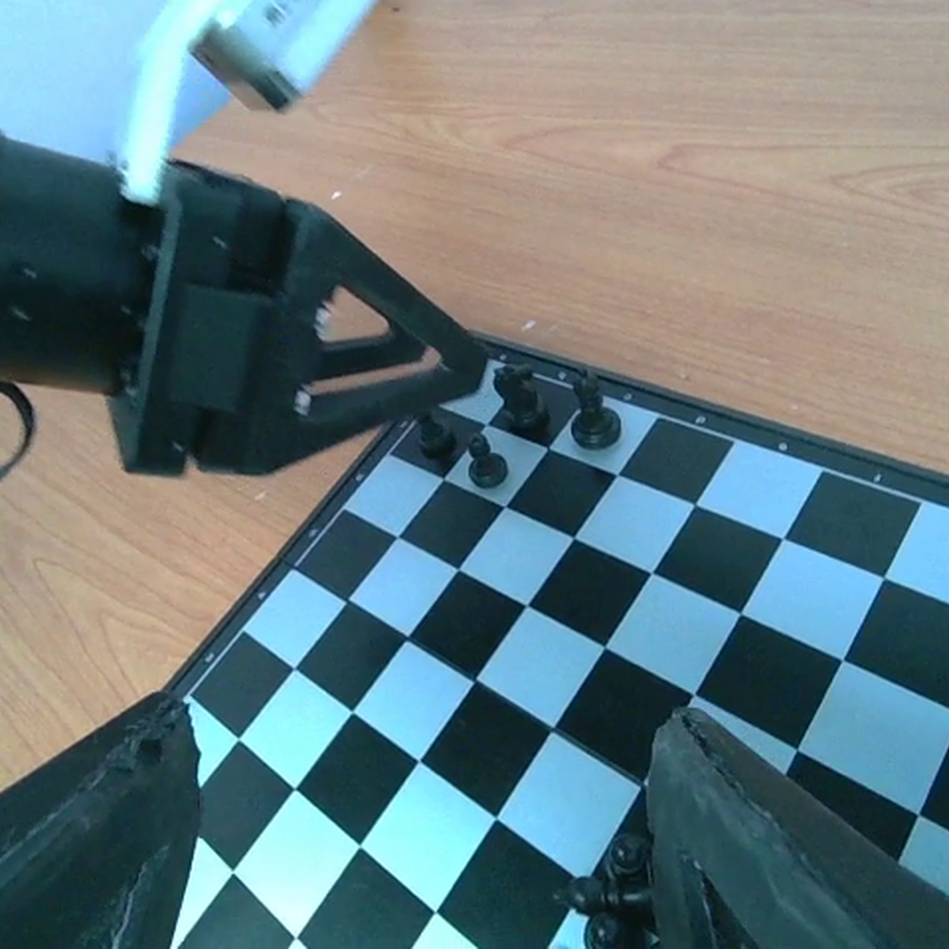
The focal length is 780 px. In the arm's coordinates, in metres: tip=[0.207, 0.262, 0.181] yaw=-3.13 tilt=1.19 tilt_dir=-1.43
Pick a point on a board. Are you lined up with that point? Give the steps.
Board: at (428, 702)
Spot straight below the gripper: (598, 920)
Gap right in the picture ≈ -0.051 m
Gap up in the picture ≈ 0.072 m
Picture right, in the arm's axes = (cos(yaw), sin(yaw)) = (cos(-3.13), sin(-3.13)) = (-1.000, -0.012)
Picture up, in the arm's axes = (-sin(yaw), cos(yaw)) = (0.012, -1.000)
Move = gap right × picture right + gap up × picture up = -0.051 × (-1.000, -0.012) + 0.072 × (0.012, -1.000) = (0.052, -0.071) m
New position = tip + move = (0.207, 0.262) + (0.052, -0.071) = (0.259, 0.191) m
Distance to move = √(0.052² + (-0.071)²) = 0.088 m
Lined up (within 0.02 m)? 0.088 ≥ 0.02, so no
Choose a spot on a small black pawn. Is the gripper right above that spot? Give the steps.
Small black pawn: at (489, 469)
Spot straight below the gripper: (598, 920)
Gap right in the picture ≈ -0.023 m
Gap up in the picture ≈ 0.162 m
Picture right, in the arm's axes = (cos(yaw), sin(yaw)) = (cos(-3.13), sin(-3.13)) = (-1.000, -0.012)
Picture up, in the arm's axes = (-sin(yaw), cos(yaw)) = (0.012, -1.000)
Move = gap right × picture right + gap up × picture up = -0.023 × (-1.000, -0.012) + 0.162 × (0.012, -1.000) = (0.025, -0.162) m
New position = tip + move = (0.207, 0.262) + (0.025, -0.162) = (0.232, 0.100) m
Distance to move = √(0.025² + (-0.162)²) = 0.164 m
Lined up (within 0.02 m)? 0.164 ≥ 0.02, so no
